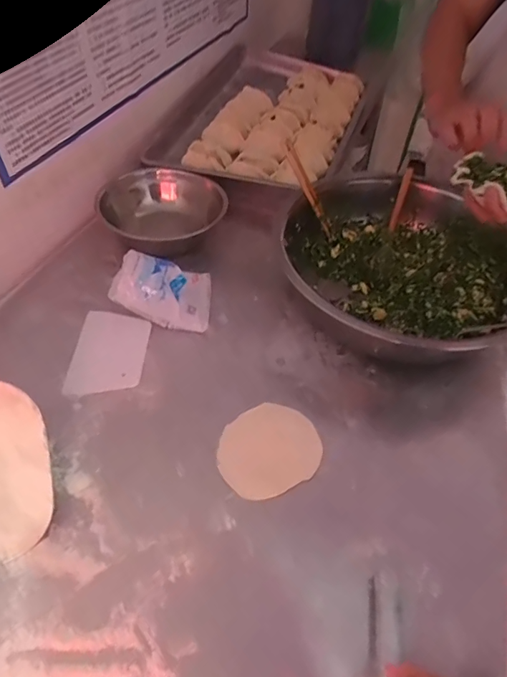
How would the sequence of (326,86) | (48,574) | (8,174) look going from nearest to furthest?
1. (48,574)
2. (8,174)
3. (326,86)

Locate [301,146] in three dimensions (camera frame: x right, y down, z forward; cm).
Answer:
(10.3, -41.0, 95.3)

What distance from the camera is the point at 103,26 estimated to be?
76.7cm

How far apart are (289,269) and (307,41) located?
1.165 m

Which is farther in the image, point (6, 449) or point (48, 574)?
point (6, 449)

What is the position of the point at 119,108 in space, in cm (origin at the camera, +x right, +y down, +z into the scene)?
(-26.2, -44.7, 86.8)

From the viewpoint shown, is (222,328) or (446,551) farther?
(222,328)

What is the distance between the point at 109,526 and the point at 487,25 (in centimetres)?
96.8

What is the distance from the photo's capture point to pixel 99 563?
0.480 m

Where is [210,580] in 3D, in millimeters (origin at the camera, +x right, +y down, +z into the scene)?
(-46, 258, 476)

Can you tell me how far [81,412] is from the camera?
60.1 centimetres

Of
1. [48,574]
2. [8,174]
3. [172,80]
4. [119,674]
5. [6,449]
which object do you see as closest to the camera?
[119,674]

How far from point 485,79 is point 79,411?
0.922 m

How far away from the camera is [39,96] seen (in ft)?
2.258

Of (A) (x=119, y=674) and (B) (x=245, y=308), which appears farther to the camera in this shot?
(B) (x=245, y=308)

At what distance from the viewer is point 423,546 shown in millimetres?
511

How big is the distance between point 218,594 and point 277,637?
2.86 inches

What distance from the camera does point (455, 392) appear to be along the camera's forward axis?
24.20 inches

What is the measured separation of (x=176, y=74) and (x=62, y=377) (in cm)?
74.0

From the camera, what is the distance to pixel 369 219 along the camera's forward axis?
2.777ft

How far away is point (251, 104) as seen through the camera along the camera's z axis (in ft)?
3.394

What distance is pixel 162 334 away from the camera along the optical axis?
2.254 feet

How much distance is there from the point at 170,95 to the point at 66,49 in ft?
1.005
